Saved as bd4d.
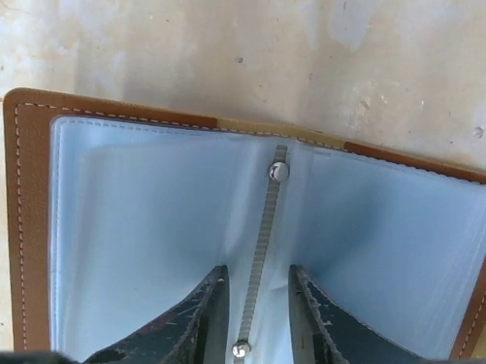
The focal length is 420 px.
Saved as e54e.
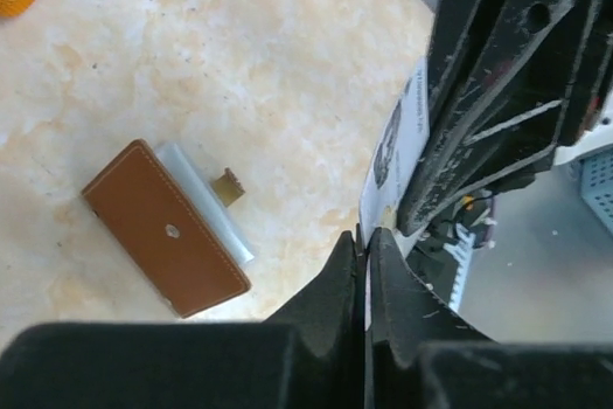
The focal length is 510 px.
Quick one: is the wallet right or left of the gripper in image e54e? left
